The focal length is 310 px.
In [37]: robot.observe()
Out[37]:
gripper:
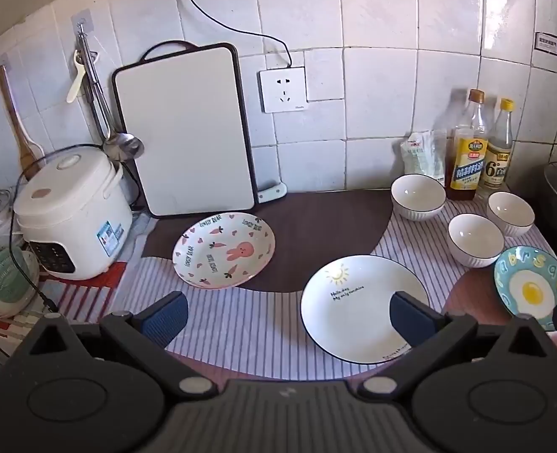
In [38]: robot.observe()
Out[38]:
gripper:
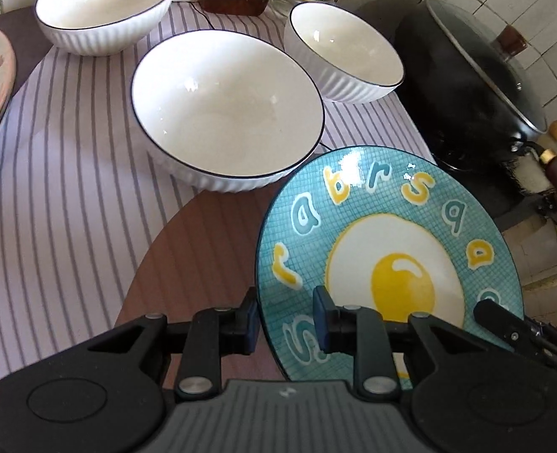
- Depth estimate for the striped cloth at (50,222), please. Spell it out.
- fifteen centimetres
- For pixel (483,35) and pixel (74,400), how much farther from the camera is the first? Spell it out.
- twenty-six centimetres
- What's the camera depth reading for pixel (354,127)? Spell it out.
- twenty-eight centimetres
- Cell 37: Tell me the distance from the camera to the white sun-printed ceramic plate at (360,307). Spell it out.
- fifty-three centimetres
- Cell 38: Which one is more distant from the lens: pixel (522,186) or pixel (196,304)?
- pixel (522,186)
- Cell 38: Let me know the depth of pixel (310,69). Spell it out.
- twenty-one centimetres
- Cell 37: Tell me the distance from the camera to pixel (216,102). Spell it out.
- sixty centimetres
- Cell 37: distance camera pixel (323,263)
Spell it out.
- sixty centimetres
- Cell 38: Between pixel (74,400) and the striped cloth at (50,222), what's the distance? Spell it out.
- fourteen centimetres
